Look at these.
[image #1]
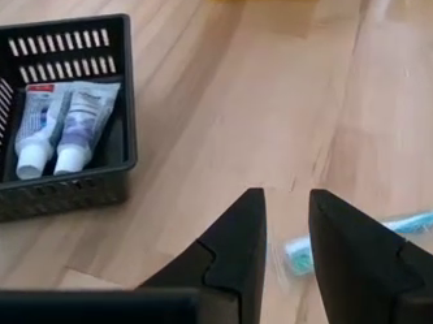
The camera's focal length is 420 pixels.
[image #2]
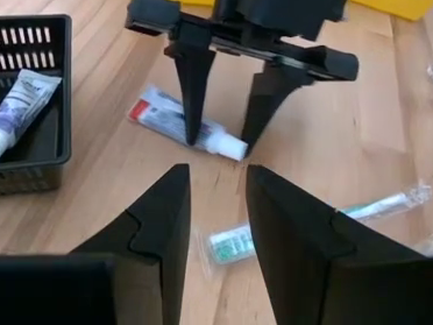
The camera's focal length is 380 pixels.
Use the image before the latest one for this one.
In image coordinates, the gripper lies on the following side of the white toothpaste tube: right.
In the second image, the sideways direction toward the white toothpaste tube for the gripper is left.
